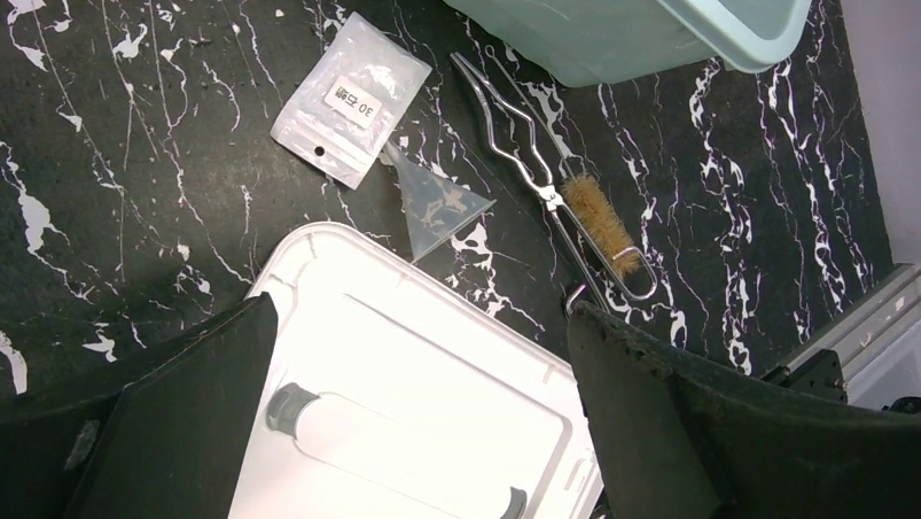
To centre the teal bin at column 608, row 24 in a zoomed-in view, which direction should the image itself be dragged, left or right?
left
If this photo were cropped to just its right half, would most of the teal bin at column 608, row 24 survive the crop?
yes
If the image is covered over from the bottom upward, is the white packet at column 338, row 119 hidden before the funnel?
no
